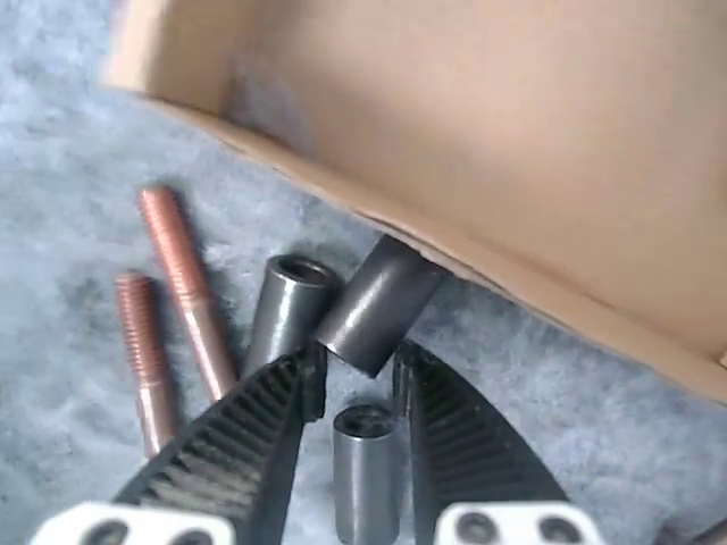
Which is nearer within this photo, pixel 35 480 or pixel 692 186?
pixel 692 186

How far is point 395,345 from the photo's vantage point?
128 millimetres

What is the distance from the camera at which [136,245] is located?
142mm

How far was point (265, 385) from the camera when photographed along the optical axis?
0.111m

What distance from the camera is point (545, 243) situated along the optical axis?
0.131m

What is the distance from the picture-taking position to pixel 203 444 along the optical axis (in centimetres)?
9.2

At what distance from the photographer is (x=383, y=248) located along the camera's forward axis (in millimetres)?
126

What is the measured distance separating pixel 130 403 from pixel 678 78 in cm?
17.0

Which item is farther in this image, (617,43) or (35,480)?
(35,480)

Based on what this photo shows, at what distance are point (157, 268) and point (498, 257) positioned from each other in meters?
0.092

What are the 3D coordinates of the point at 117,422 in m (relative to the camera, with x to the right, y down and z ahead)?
(-0.076, 0.044, 0.152)

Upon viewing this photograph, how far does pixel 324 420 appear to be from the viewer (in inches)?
5.84

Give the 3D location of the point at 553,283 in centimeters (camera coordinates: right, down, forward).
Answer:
(4.5, 0.3, 13.0)

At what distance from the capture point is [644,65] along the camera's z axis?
4.82 inches

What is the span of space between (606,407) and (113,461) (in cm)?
14.5
